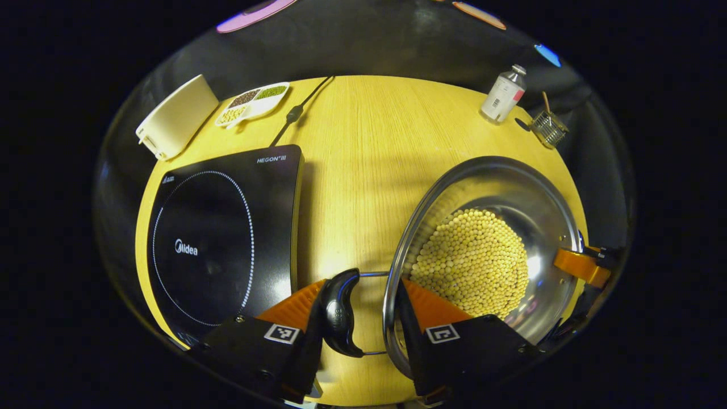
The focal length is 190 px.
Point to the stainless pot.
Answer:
(528, 193)

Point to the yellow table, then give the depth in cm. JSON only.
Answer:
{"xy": [363, 147], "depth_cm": 22.0}

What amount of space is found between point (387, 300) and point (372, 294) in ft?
0.192

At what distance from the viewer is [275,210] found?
5.57 inches

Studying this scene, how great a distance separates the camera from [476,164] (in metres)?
0.140

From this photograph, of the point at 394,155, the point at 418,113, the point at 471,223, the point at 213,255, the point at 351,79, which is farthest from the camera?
the point at 351,79

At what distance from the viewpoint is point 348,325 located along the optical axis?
97 mm

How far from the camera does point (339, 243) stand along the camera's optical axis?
17.7cm

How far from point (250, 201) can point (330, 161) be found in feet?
0.364

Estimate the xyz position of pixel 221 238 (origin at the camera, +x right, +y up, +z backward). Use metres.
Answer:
(-0.134, -0.033, -0.130)

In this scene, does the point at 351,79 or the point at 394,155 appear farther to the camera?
the point at 351,79

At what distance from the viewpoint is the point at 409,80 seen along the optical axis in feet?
0.985

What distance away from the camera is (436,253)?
0.171 m

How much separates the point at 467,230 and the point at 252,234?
8.51 inches

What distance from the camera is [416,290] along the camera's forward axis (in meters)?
0.117

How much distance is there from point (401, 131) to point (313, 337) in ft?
0.887

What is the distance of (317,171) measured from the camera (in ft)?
0.679

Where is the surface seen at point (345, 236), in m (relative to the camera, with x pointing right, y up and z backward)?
(-0.018, -0.032, -0.180)

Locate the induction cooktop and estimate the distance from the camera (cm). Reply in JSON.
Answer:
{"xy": [221, 227], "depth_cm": 13.4}

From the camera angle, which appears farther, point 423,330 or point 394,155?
point 394,155
